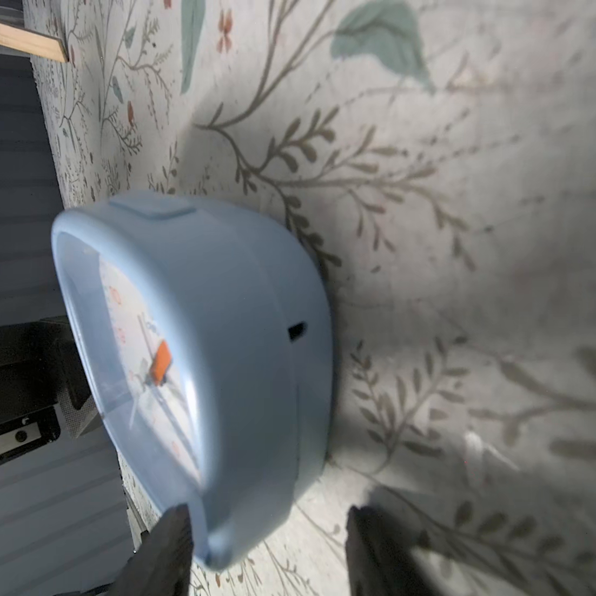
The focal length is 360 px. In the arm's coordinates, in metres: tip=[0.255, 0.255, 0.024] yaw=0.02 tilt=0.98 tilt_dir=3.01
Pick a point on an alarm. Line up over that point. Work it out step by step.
Alarm: pixel (194, 296)
Spot straight below the gripper: (276, 525)
Error right in the picture ≈ -0.008 m
Error up in the picture ≈ 0.058 m
Picture right, in the arm's axes = (cos(yaw), sin(yaw)) = (cos(0.02), sin(0.02)) = (1.000, 0.020)
Picture up, in the arm's axes = (-sin(yaw), cos(yaw)) = (-0.020, 1.000)
Move = error right * picture right + error up * picture up = -0.008 * (1.000, 0.020) + 0.058 * (-0.020, 1.000) = (-0.009, 0.058) m
Goal = tip + move = (0.255, 0.255) + (-0.009, 0.058) = (0.246, 0.313) m
Length of the move = sqrt((-0.009)^2 + 0.058^2) = 0.059 m
Already lined up (within 0.02 m)? 0.059 >= 0.02, so no
